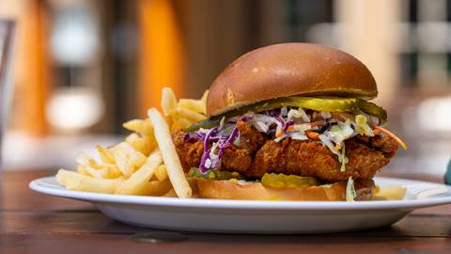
Width-wise, the fry at (169, 154) comes in at 0.9 cm.
The longest measurement of the bottom bun at (278, 193) is around 11.2 cm.
Relative to the camera, the top bun at (289, 76) sits at a depth of 81.8 cm.
Side to side, the width of the fried chicken sandwich is about 13.2 cm.
The distance separating the fry at (169, 154) and the bottom bun at (278, 193) is roughly 7.3 cm.
